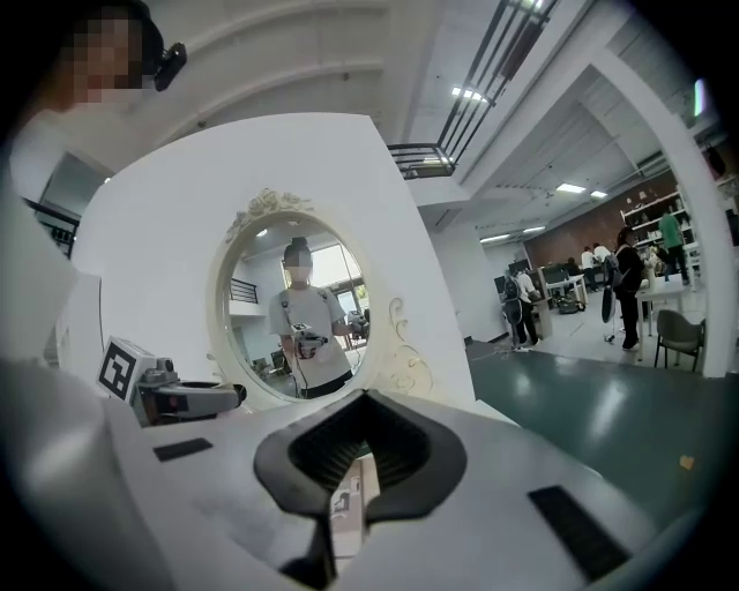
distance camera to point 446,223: 306.4 centimeters
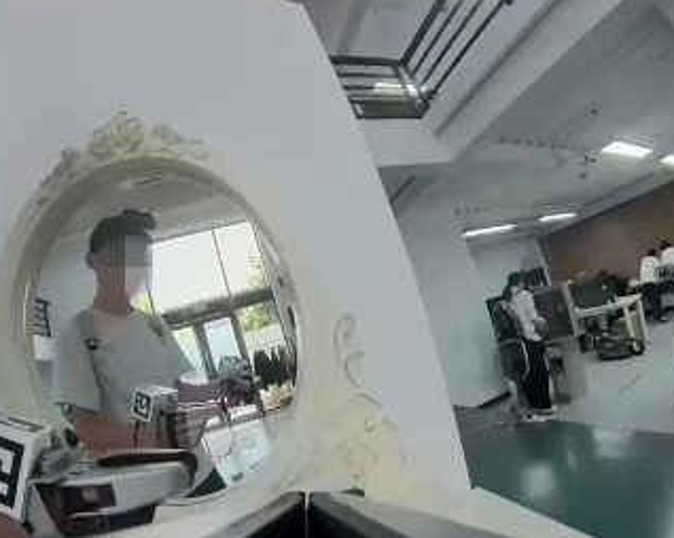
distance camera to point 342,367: 48.2 centimeters
